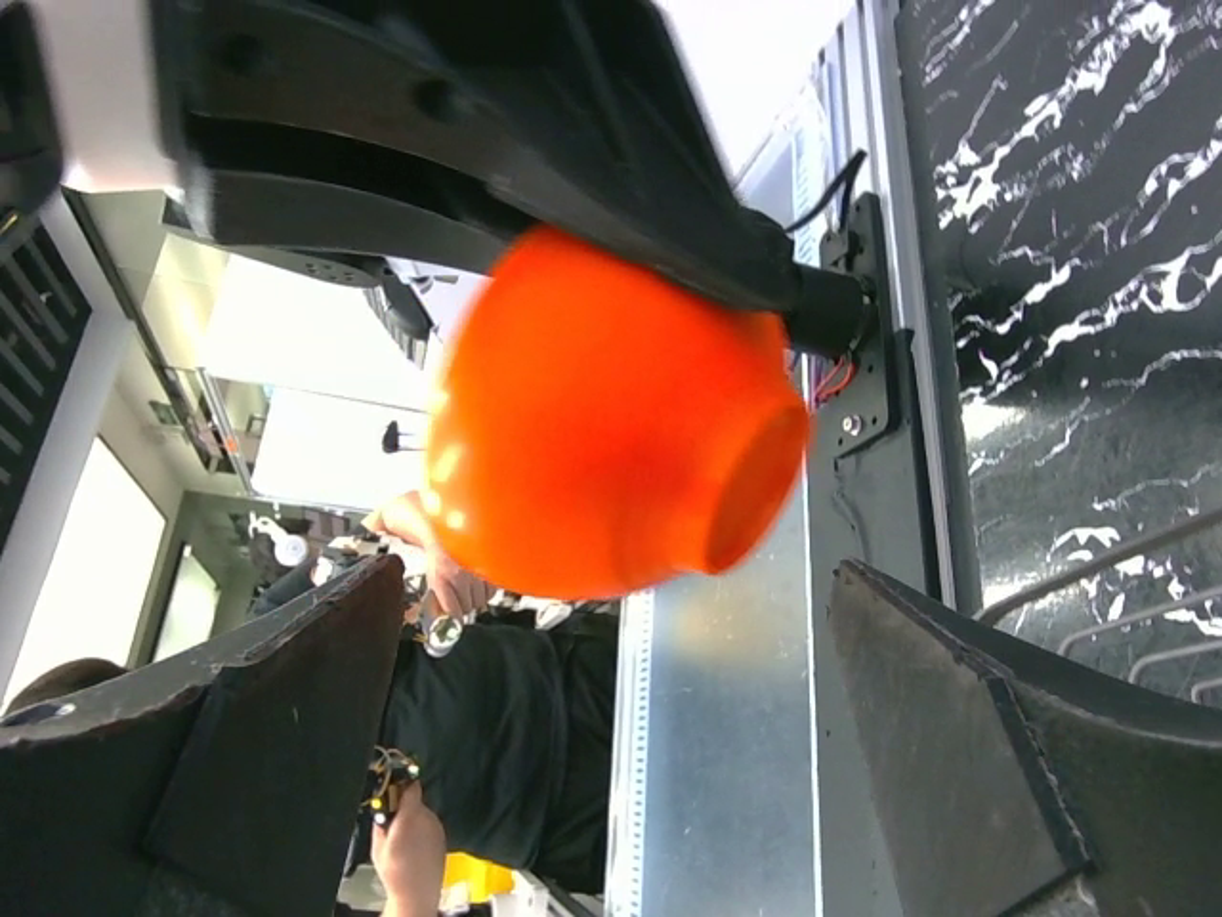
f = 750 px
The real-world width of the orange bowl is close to 8.5 cm.
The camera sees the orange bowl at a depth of 15.3 cm.
